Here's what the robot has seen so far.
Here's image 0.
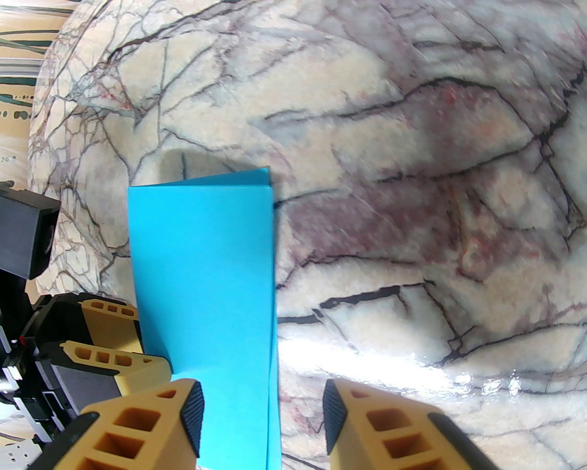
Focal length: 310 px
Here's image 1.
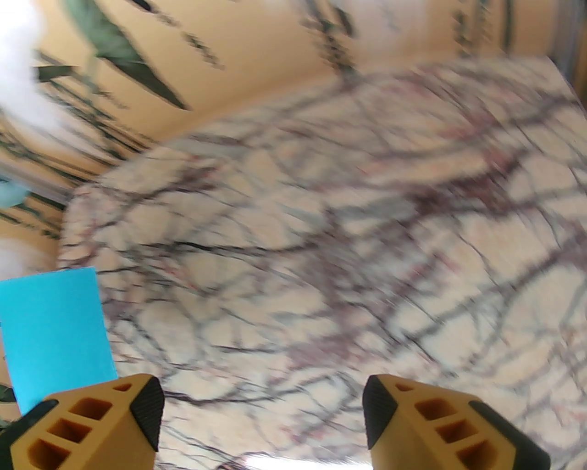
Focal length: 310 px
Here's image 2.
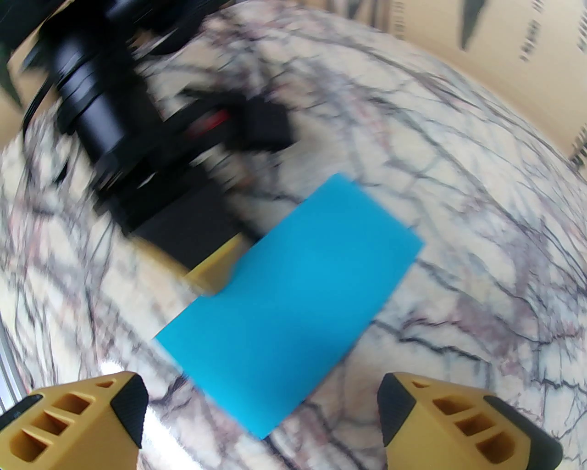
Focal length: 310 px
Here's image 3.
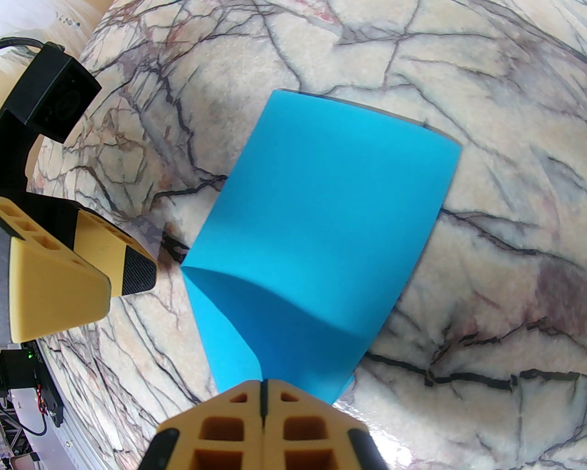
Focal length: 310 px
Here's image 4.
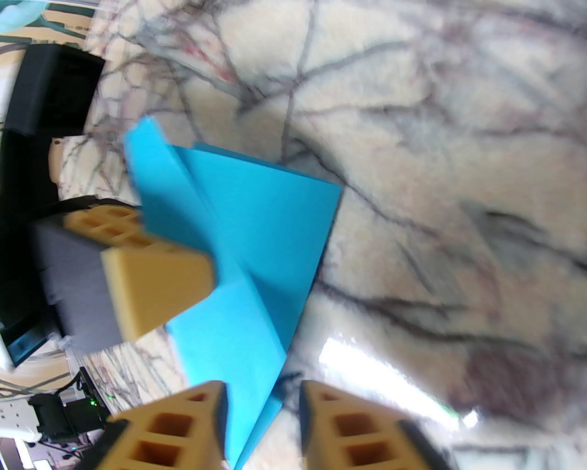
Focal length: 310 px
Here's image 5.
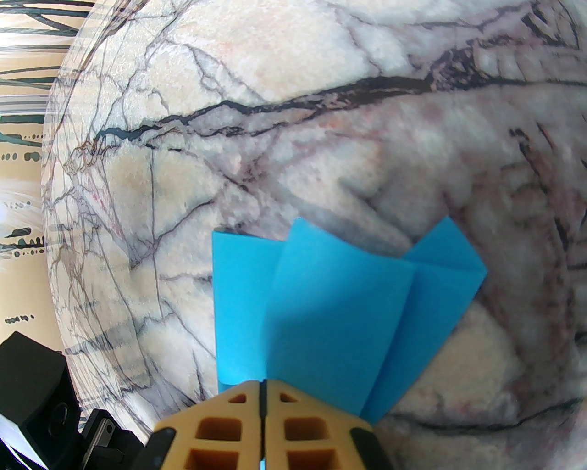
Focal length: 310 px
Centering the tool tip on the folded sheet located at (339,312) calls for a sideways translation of 1.5 centimetres to the right.
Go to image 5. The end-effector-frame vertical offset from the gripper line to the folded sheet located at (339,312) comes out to 3.7 centimetres up.
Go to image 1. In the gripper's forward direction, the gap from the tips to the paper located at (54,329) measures 7.0 centimetres.
